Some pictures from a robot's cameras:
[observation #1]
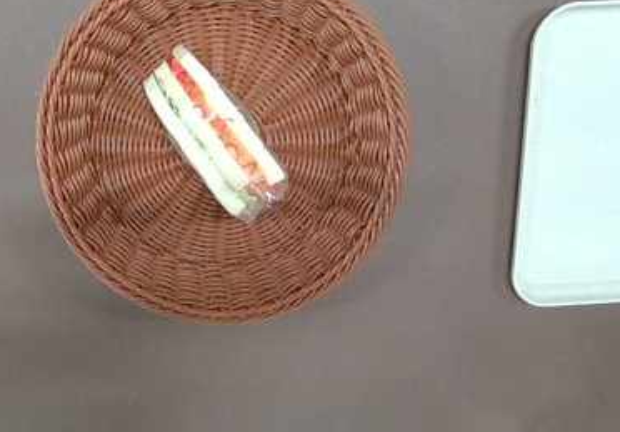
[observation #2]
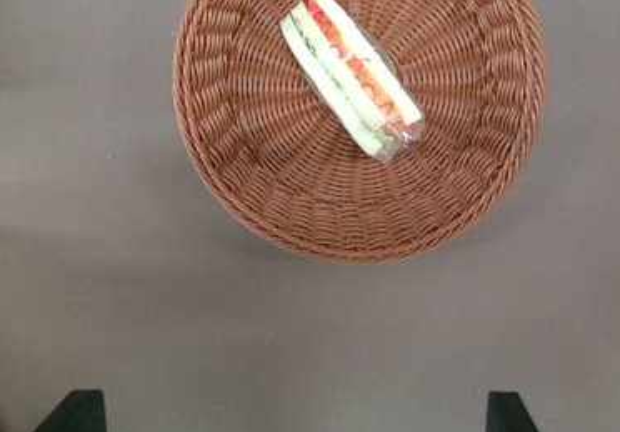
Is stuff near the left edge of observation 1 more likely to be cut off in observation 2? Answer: No
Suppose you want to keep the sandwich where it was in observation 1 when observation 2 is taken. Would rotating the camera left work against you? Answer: Yes
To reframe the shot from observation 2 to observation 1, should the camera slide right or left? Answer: Right
